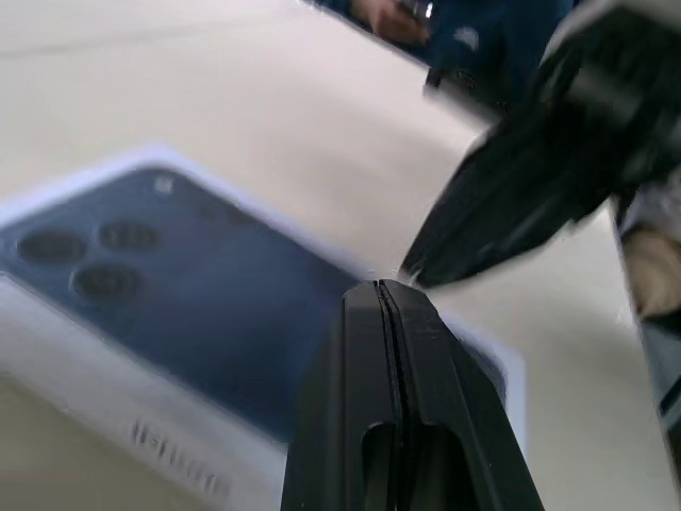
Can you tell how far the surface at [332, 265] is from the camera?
In camera coordinates, the surface at [332, 265] has a depth of 19.9cm.

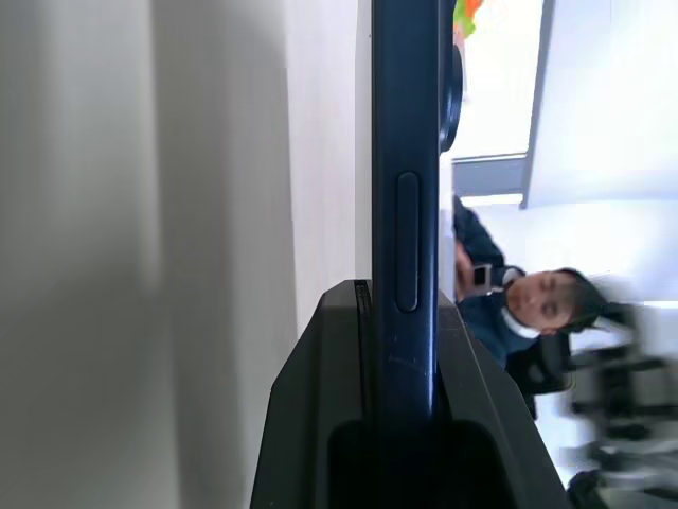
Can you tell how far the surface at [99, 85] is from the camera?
In camera coordinates, the surface at [99, 85] has a depth of 8.7cm.

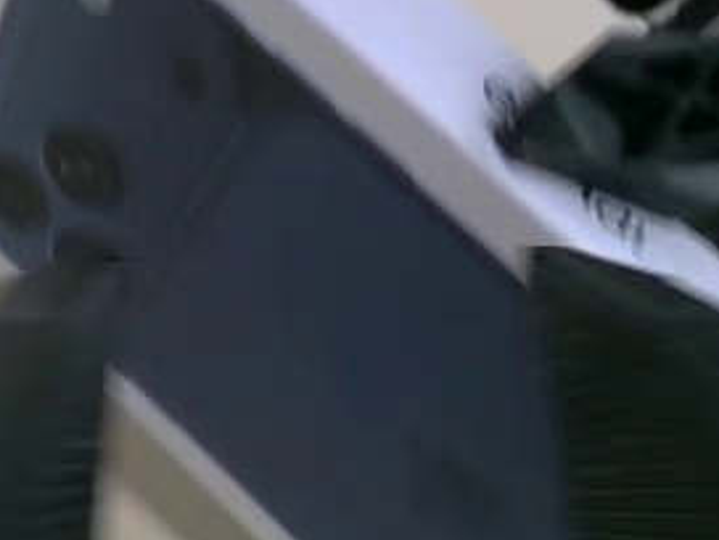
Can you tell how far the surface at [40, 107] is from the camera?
In camera coordinates, the surface at [40, 107] has a depth of 18.1cm.

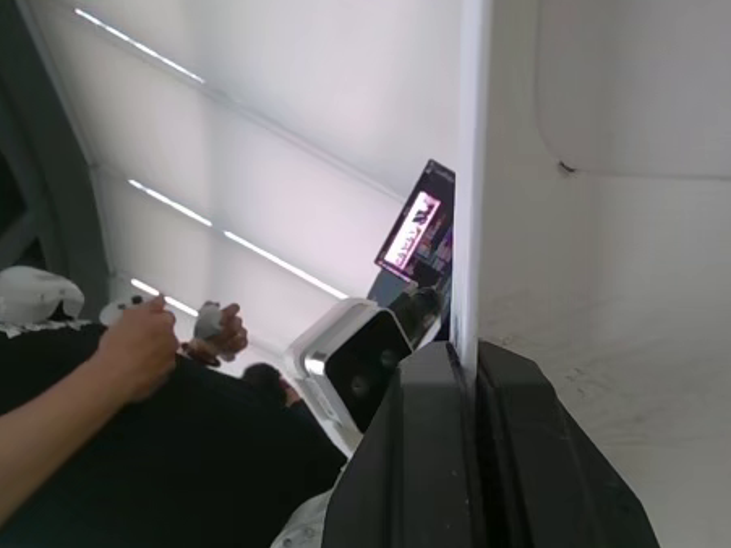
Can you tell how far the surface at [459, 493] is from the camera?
In camera coordinates, the surface at [459, 493] has a depth of 6.3cm.

